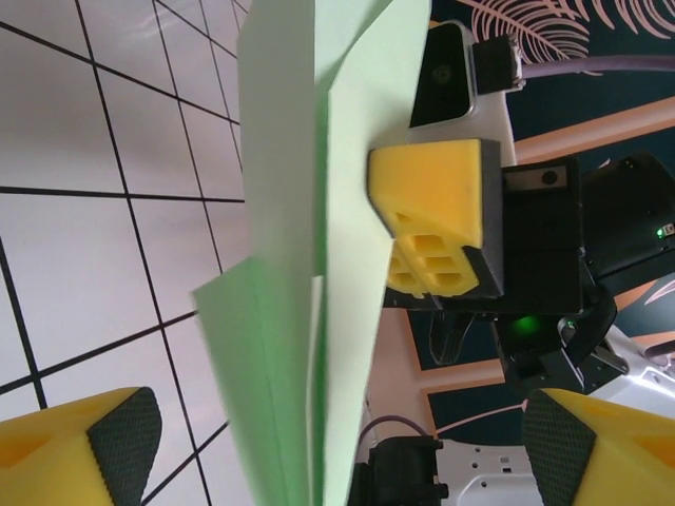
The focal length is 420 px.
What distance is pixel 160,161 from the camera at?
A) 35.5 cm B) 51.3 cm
A

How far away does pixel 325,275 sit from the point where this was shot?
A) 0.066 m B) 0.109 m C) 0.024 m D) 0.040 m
B

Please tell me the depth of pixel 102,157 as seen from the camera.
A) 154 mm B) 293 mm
B

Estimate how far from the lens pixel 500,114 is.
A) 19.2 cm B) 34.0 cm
A

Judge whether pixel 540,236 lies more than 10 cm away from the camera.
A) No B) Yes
B

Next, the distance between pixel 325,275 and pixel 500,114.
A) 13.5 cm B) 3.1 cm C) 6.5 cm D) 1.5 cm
A

